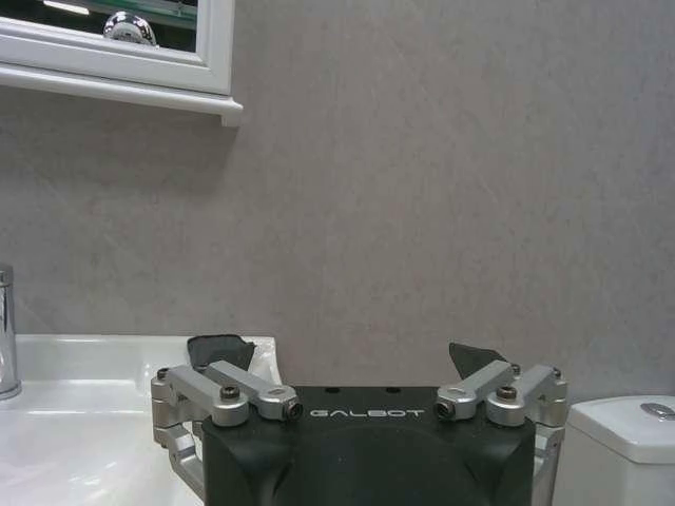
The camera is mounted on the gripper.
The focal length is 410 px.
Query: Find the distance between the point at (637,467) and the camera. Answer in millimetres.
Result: 789 millimetres
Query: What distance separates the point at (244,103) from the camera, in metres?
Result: 0.698 metres
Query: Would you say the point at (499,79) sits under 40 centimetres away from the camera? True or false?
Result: false
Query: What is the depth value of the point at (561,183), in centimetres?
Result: 86.6 centimetres
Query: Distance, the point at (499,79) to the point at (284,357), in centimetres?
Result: 68.1 centimetres
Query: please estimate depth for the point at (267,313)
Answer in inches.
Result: 29.5 inches
